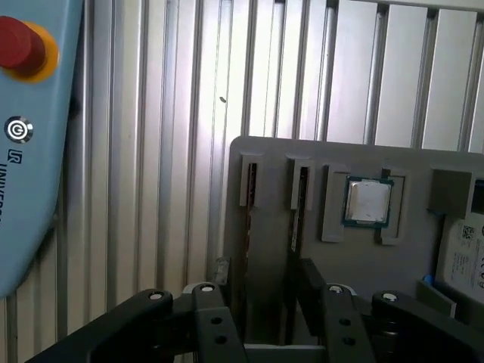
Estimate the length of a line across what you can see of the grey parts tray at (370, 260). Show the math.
Physical size ~ 17.3 cm
Opposite edges: (225, 226), (439, 240)
Size in pixels = sqrt((439 - 225)**2 + (240 - 226)**2) = 214 px
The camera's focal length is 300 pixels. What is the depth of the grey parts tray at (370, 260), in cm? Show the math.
Depth = focal length * physical size / size in pixels = 300 * 17.3 / 214 = 24.3 cm
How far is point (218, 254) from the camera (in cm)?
24.1
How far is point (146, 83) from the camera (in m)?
0.226
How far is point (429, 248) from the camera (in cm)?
24.0
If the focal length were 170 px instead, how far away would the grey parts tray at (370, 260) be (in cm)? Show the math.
Depth = focal length * physical size / size in pixels = 170 * 17.3 / 214 = 13.7 cm
